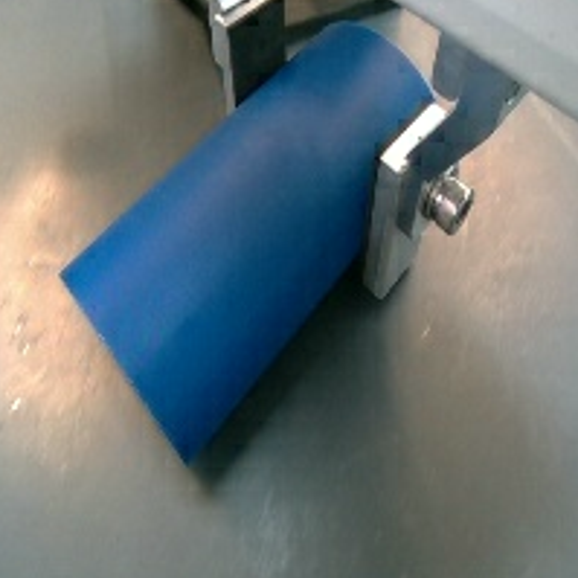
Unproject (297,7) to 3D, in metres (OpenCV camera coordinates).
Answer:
(0.004, -0.093, 0.198)

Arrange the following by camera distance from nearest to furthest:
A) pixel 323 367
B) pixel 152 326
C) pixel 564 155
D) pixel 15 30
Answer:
pixel 152 326
pixel 323 367
pixel 564 155
pixel 15 30

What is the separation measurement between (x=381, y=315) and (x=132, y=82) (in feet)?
0.435

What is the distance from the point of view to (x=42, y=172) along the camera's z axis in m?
0.174

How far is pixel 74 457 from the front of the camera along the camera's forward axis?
0.124 m

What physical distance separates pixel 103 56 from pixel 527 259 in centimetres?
18.5

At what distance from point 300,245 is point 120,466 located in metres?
0.066

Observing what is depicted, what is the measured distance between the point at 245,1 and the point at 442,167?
2.99 inches

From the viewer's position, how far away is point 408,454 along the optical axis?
0.387 feet

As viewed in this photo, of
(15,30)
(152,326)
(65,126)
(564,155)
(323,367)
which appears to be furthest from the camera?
(15,30)

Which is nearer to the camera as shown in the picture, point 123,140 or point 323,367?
point 323,367

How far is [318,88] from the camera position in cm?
13.3

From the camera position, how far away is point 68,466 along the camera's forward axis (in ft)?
0.405

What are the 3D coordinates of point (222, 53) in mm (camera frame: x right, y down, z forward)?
(-22, -57, 147)

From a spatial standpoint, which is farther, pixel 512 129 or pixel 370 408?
pixel 512 129

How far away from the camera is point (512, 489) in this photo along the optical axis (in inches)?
4.42

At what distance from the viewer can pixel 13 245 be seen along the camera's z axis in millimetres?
159

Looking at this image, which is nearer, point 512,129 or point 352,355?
point 352,355

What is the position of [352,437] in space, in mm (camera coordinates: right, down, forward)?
(17, 30, 121)

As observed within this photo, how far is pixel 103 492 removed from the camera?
120 millimetres

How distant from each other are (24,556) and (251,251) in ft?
0.265

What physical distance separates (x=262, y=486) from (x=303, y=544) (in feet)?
0.049

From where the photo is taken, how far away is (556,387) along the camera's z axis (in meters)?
0.123
